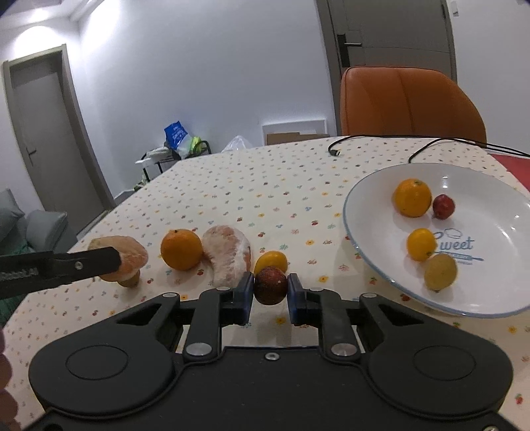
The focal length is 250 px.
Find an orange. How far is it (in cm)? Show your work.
Location: (181, 247)
Edges: (181, 229), (181, 270)
Span in pixels = 270 − 229 = 41 px
True span ≈ 3.9 cm
Distance = focal length × true span / span in pixels = 250 × 3.9 / 41 = 23.8 cm
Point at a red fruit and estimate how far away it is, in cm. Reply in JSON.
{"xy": [442, 204], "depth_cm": 20.1}
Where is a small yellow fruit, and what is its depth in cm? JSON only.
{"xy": [422, 244], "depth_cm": 16.5}
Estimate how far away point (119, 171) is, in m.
2.332
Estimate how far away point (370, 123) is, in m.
0.509
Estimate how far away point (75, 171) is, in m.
2.008
